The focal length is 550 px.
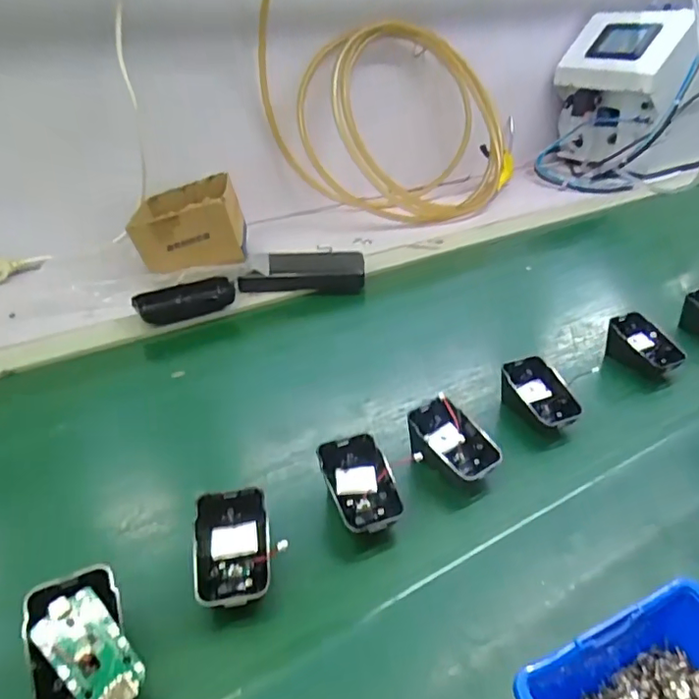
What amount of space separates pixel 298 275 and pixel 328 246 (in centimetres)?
15.2

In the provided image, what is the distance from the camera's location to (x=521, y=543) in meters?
0.36

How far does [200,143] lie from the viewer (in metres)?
1.07

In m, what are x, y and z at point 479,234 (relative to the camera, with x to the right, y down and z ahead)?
(0.201, -0.178, 0.849)

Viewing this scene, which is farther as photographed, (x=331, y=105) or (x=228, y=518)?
(x=331, y=105)

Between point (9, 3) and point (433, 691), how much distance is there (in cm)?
93.4

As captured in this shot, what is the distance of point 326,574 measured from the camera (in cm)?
34.8

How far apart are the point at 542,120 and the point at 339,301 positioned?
80.8 centimetres

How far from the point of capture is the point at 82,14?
77.9cm

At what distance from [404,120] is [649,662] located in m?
0.96

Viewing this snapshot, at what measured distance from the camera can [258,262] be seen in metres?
0.69

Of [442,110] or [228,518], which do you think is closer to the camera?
[228,518]

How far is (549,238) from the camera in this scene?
84.7 centimetres

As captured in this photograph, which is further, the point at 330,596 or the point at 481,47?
the point at 481,47

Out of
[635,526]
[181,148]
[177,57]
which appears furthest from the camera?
[181,148]

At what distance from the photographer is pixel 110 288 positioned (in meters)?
0.66

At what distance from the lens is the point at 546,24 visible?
1.06m

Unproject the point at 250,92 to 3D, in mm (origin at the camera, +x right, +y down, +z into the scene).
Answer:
(-172, -447, 956)

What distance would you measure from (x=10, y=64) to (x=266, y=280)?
554 mm

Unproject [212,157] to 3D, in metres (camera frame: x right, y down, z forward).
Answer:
(-0.281, -0.394, 1.129)

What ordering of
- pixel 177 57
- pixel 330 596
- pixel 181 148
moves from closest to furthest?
pixel 330 596
pixel 177 57
pixel 181 148

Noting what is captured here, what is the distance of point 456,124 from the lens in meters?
1.11

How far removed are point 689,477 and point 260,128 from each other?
0.96 m
